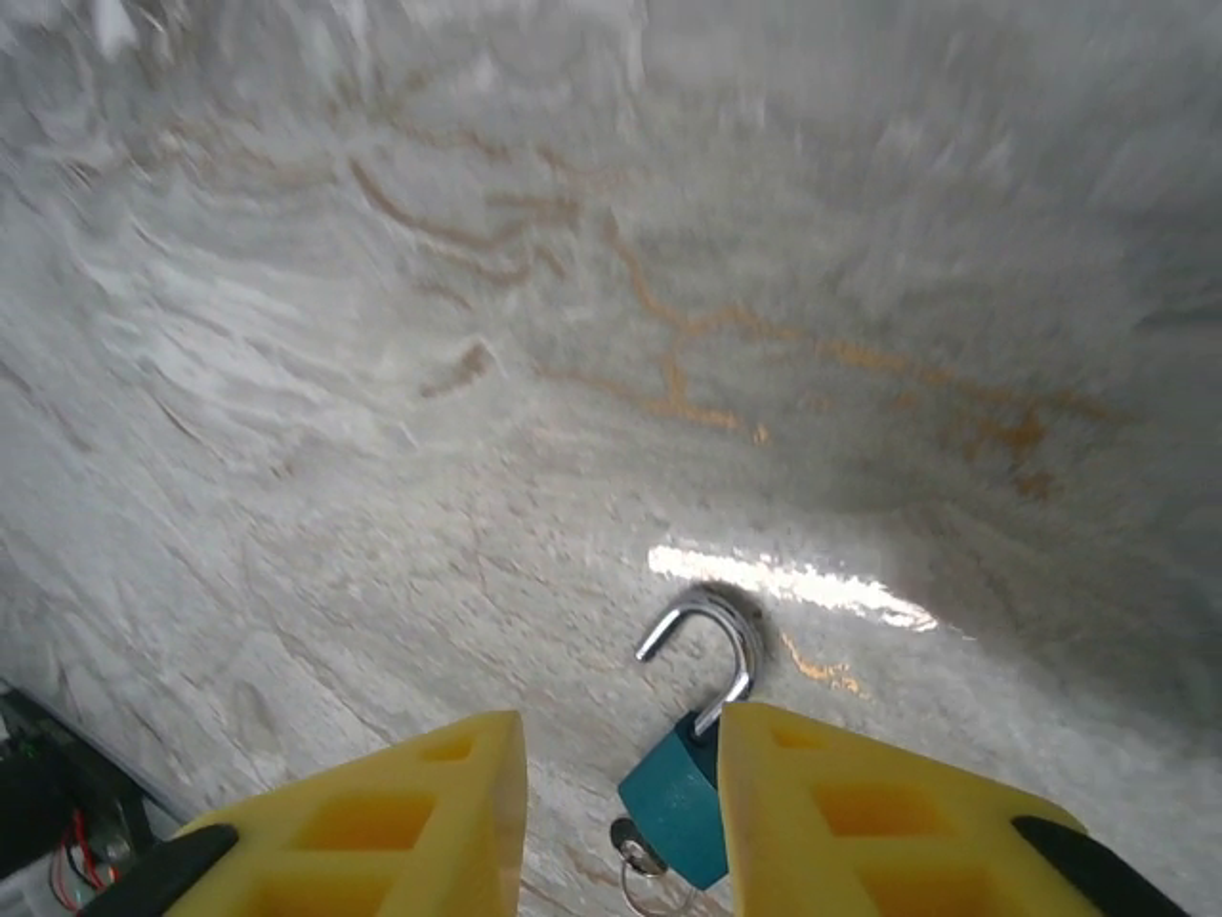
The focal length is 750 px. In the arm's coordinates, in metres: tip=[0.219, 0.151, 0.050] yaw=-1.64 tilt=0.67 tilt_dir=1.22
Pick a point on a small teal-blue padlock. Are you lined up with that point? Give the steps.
Small teal-blue padlock: at (673, 826)
Spot straight below the gripper: (764, 620)
Gap right in the image: about -0.010 m
Gap up in the image: about -0.038 m
Image right, in the arm's axes = (cos(yaw), sin(yaw)) = (cos(-1.64), sin(-1.64)) = (-0.069, -0.998)
Image up, in the arm's axes = (-sin(yaw), cos(yaw)) = (0.998, -0.069)
Move = gap right * image right + gap up * image up = -0.010 * (-0.069, -0.998) + (-0.038) * (0.998, -0.069) = (-0.037, 0.013) m
New position = tip + move = (0.219, 0.151) + (-0.037, 0.013) = (0.182, 0.164) m
Distance to move = sqrt((-0.037)^2 + 0.013^2) = 0.039 m
Lined up (within 0.02 m)? 0.039 >= 0.02, so no
